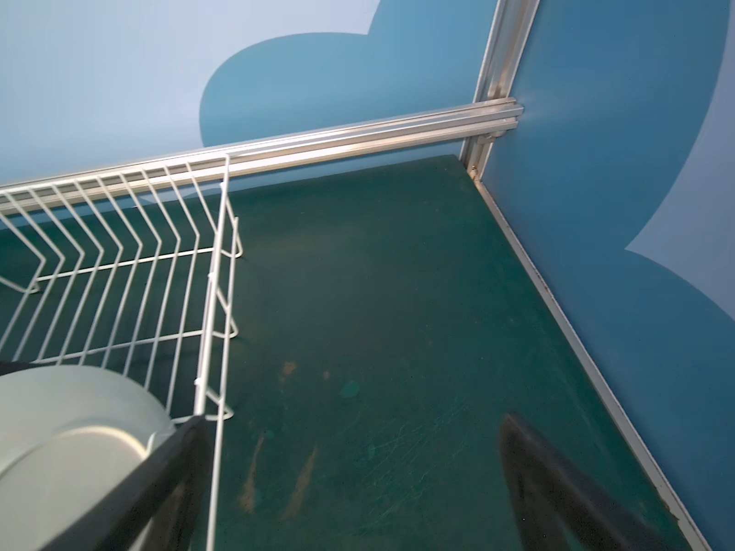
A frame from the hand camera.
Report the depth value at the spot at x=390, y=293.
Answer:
Its depth is about 37.6 centimeters.
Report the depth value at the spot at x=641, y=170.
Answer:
Its depth is about 26.5 centimeters.
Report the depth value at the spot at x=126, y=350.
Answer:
Its depth is about 32.8 centimeters.
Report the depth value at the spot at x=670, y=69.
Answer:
Its depth is about 23.1 centimeters.
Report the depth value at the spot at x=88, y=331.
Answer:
Its depth is about 33.6 centimeters.
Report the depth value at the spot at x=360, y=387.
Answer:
Its depth is about 32.0 centimeters.
